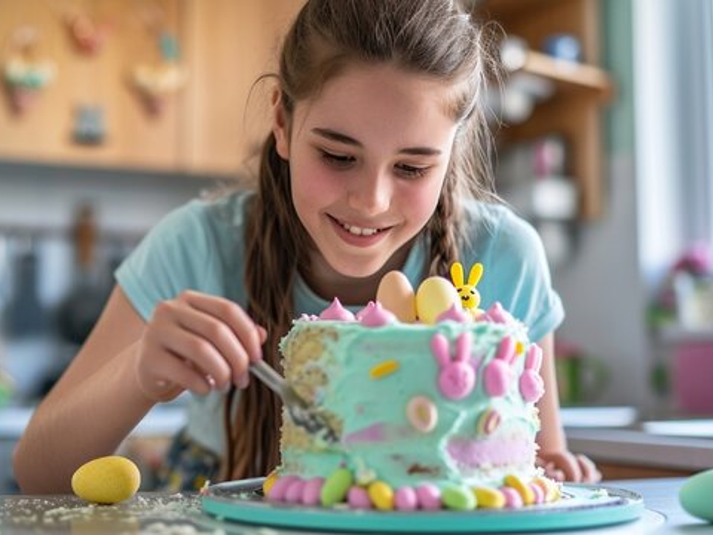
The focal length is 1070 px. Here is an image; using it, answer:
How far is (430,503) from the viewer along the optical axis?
0.76 meters

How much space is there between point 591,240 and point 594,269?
0.28ft

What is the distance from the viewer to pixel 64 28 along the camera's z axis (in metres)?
3.07

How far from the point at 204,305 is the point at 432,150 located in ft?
1.09

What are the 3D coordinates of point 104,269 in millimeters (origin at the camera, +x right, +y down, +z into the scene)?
(-776, 7, 3302)

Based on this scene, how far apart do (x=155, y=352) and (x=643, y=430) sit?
4.49 ft

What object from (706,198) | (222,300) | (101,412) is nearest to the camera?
(222,300)

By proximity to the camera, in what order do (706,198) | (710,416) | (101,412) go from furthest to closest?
(706,198)
(710,416)
(101,412)

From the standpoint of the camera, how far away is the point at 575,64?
295 centimetres

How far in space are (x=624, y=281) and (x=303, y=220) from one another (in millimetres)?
1897

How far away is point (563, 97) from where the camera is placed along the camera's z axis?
3.06 meters

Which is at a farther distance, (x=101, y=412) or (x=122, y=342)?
(x=122, y=342)

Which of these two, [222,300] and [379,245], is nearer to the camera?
[222,300]

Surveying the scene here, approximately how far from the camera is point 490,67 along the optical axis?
1363mm

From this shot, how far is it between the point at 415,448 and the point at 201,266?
631 millimetres

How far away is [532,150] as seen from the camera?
3037mm

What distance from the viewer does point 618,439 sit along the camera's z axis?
1867 mm

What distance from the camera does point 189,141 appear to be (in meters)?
3.20

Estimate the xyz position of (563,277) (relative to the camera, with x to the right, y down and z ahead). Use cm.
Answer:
(60, 3, 311)

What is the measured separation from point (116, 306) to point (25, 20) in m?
1.96

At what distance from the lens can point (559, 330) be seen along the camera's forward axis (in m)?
3.16

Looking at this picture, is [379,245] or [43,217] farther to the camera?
[43,217]

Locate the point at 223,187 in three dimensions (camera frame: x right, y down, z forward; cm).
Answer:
(-19, -11, 152)
